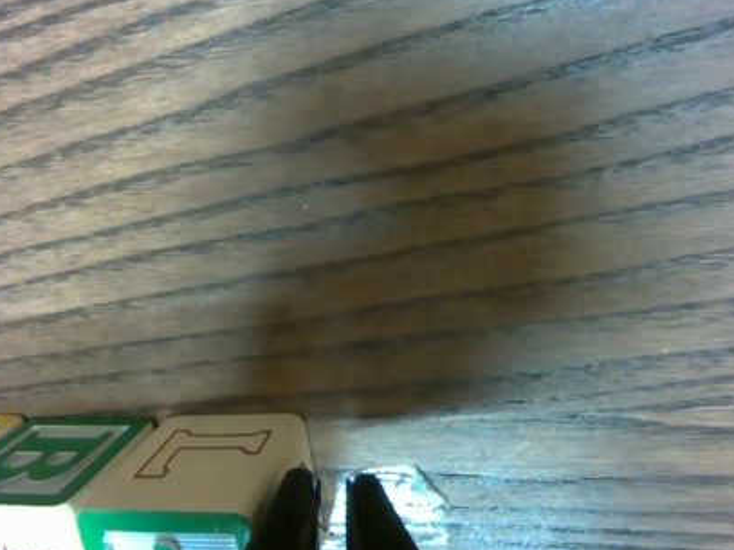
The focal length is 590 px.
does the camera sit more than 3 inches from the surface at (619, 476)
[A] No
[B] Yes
B
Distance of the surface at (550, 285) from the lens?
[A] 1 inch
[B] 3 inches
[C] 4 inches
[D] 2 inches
C
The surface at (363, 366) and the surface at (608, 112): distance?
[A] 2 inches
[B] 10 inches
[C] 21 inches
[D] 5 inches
A
